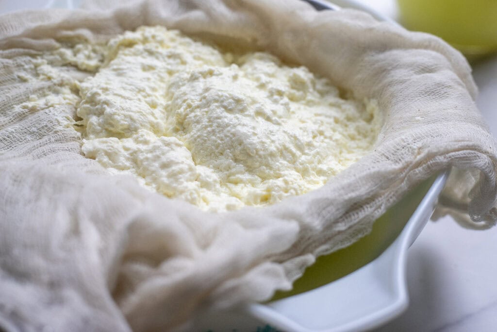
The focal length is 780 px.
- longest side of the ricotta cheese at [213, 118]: 0.170 metres
